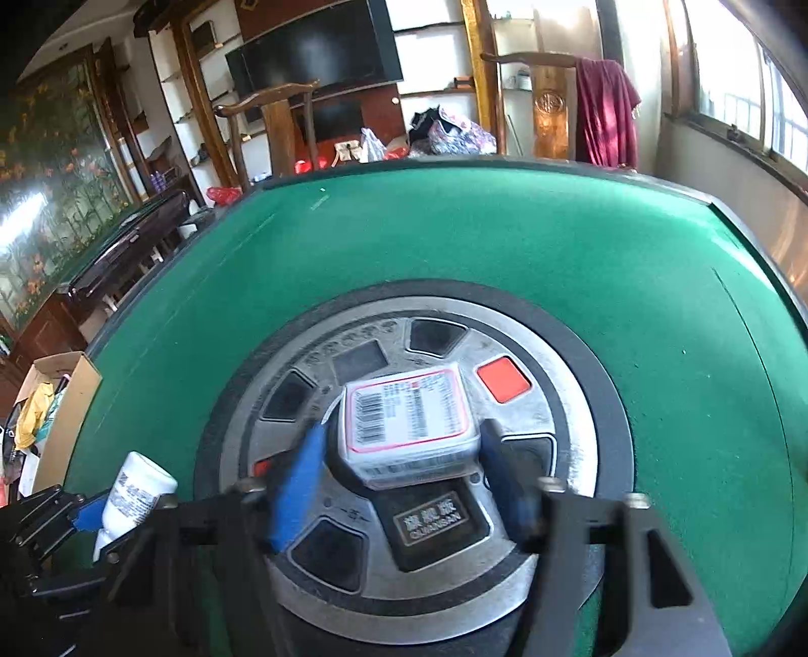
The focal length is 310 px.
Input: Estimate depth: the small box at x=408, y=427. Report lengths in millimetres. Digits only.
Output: 109
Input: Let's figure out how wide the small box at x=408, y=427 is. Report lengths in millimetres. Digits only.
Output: 49
